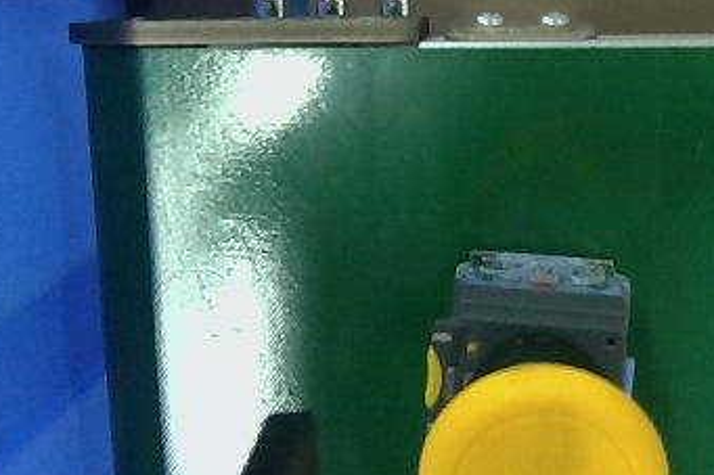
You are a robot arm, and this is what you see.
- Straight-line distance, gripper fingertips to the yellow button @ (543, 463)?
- 0.5 cm.
